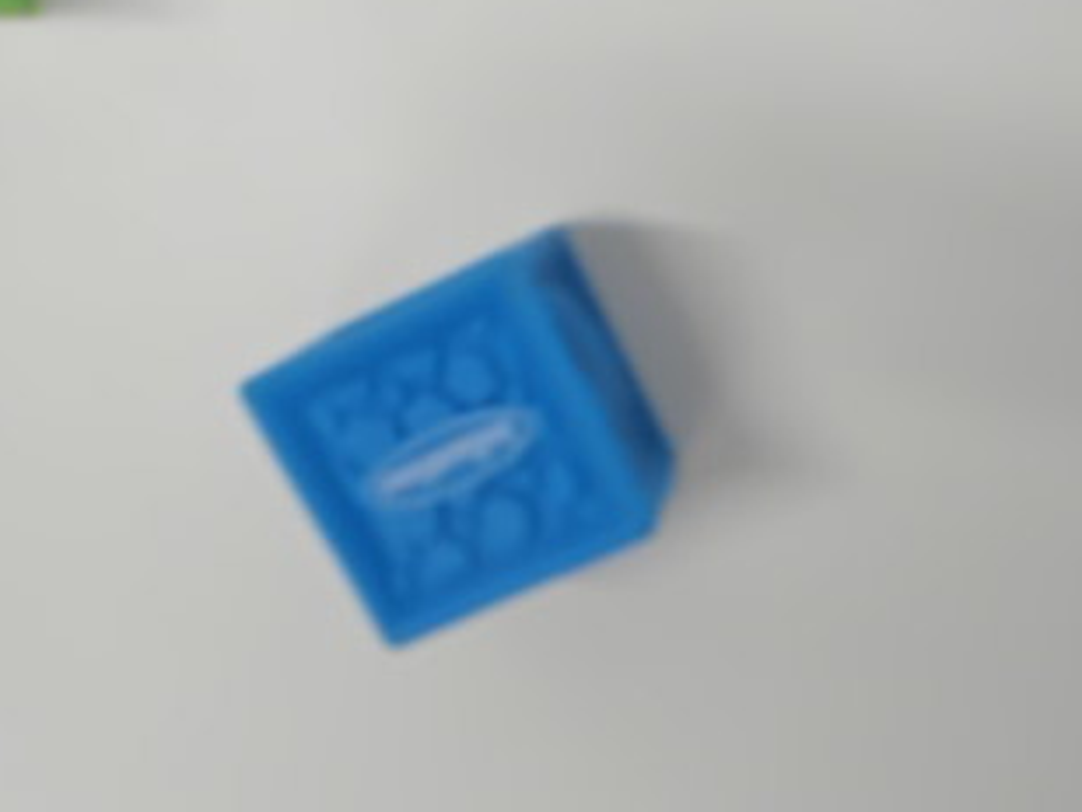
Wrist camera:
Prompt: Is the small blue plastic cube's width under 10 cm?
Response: Yes.

